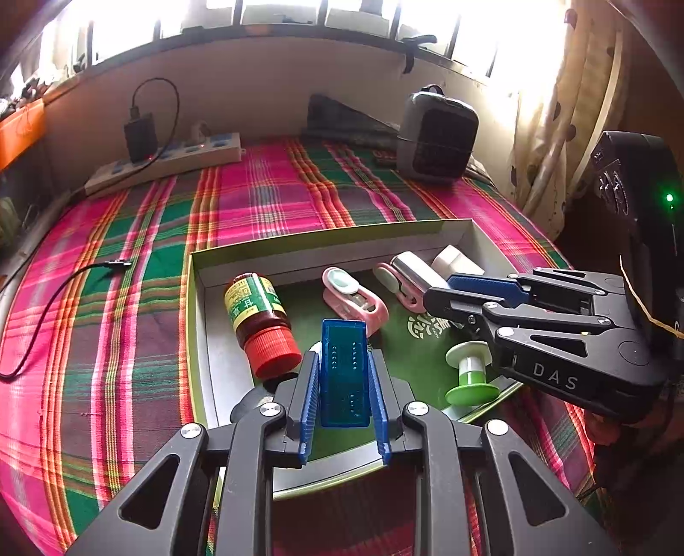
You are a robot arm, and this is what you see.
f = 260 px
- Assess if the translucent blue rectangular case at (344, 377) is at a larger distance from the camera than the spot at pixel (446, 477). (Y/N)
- Y
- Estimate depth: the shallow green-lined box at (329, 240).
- 18.5 centimeters
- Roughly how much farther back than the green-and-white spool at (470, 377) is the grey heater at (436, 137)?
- 15.9 centimeters
